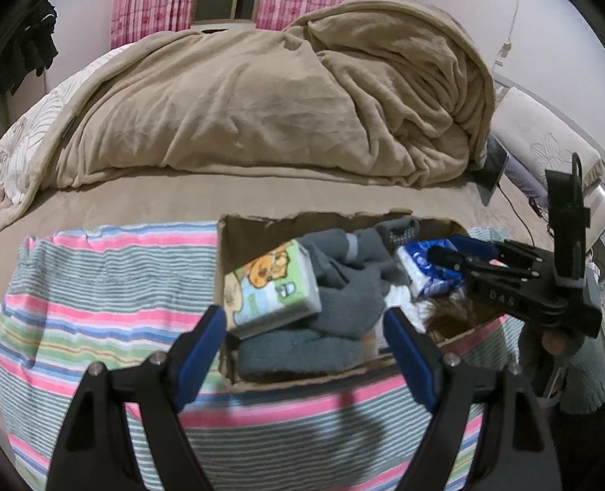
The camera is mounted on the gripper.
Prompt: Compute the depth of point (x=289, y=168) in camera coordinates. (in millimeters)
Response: That's 383 mm.

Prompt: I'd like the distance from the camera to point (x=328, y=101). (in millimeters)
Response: I'd say 332 mm.

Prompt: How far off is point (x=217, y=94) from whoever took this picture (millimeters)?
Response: Point (x=217, y=94) sits about 286 mm away.

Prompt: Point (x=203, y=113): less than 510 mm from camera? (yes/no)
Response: Yes

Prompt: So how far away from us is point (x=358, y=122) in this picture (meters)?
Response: Its depth is about 0.358 m.

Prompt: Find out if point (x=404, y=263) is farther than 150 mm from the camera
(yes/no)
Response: Yes

